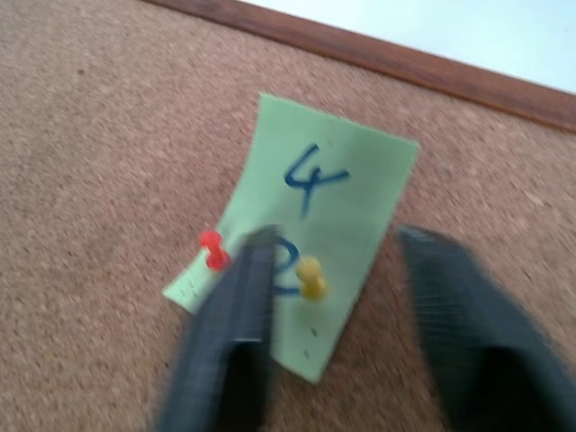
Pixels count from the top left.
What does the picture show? A gripper's dark fingers are in front of a green note with blue writing and two pushpins on a cork board.
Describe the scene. A green paper note with blue handwriting is on a speckled brown cork board, with a red pushpin and a yellow pushpin at it. Two blurry dark gripper fingers reach in from the bottom. A brown wooden strip runs across the top, with a pale surface beyond it.
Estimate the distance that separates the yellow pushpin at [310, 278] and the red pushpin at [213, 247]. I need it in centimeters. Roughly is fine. 3 cm.
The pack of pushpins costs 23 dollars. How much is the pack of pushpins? The pack of pushpins costs 23 dollars.
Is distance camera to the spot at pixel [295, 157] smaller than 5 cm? No.
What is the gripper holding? Nothing that can be seen.
